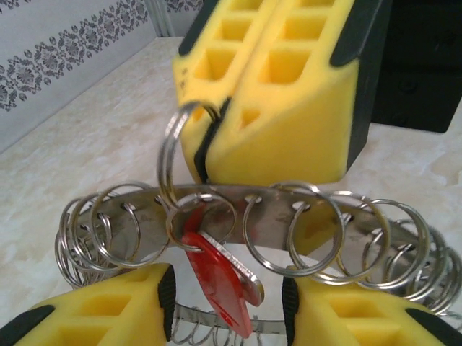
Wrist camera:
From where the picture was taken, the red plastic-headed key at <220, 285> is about 8.3 cm away.
